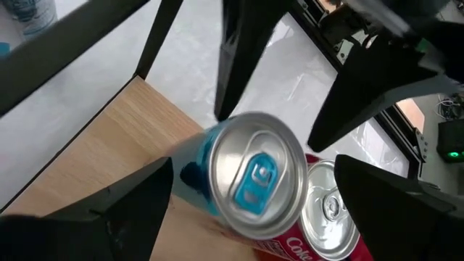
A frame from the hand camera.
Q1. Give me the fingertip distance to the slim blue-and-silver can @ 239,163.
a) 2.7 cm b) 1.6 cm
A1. b) 1.6 cm

